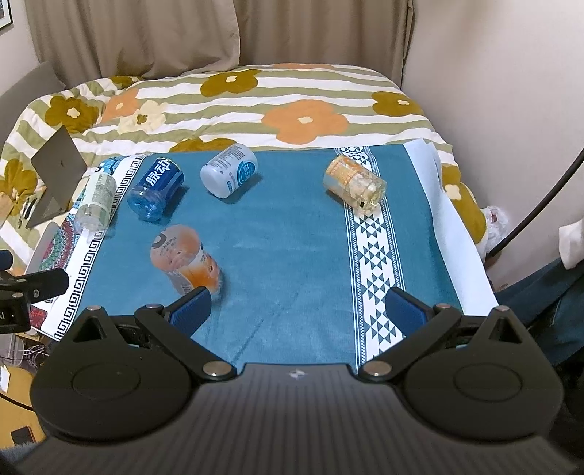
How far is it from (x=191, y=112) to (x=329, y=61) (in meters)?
0.84

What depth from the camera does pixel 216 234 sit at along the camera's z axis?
0.38 m

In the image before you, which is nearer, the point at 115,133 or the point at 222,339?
the point at 222,339

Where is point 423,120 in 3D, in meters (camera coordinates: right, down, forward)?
(0.450, -0.374, 0.838)

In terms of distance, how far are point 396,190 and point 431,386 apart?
41.8cm

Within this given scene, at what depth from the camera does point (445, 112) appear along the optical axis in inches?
37.25

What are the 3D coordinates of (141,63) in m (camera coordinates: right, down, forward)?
(-0.933, -0.989, 1.231)

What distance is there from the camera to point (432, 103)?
1.04 m

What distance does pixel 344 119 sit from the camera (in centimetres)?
88.2

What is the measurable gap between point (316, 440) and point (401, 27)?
1562 millimetres

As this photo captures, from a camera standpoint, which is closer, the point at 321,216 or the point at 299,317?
the point at 299,317

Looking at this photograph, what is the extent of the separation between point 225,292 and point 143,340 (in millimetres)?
254

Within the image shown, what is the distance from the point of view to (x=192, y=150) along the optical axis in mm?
804

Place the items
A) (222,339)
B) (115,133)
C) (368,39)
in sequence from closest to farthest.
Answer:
(222,339)
(115,133)
(368,39)

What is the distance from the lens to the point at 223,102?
3.170ft

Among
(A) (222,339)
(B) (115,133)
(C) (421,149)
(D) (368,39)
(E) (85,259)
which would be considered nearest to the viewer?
(A) (222,339)

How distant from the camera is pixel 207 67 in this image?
121.1 centimetres

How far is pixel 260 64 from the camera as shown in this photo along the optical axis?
1.31 meters

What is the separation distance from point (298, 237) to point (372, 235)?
0.10 metres

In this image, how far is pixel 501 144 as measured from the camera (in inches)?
25.82

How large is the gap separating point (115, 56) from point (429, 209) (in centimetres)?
174.5

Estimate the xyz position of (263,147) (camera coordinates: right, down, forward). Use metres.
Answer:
(-0.099, -0.239, 0.798)

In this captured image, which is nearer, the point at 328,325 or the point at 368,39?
the point at 328,325
